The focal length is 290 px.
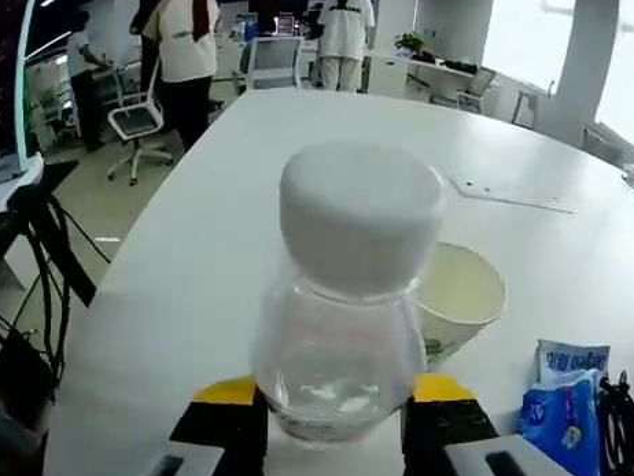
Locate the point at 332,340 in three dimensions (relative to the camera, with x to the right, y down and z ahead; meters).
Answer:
(0.004, 0.027, 0.073)

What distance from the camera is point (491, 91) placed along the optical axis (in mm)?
2615

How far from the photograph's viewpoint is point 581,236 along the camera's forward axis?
343 mm

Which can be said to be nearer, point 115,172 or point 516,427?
point 516,427

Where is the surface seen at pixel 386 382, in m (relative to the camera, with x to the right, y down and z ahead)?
(0.020, 0.042, 0.075)

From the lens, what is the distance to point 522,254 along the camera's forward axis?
299 mm

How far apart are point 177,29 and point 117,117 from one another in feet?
2.292

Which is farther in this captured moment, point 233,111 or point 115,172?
point 115,172

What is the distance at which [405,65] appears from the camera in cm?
263.5

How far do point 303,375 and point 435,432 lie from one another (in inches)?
1.64

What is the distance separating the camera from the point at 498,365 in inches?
7.52

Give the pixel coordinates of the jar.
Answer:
(345,314)

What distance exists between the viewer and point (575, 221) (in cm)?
37.9

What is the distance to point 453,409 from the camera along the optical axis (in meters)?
0.072

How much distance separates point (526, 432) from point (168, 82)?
2.133 meters

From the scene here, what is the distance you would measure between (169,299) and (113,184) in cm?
219.2

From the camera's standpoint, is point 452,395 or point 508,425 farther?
point 508,425

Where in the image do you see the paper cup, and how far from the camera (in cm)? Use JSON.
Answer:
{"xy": [459, 296], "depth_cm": 17.7}

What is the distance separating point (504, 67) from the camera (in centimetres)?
281.4
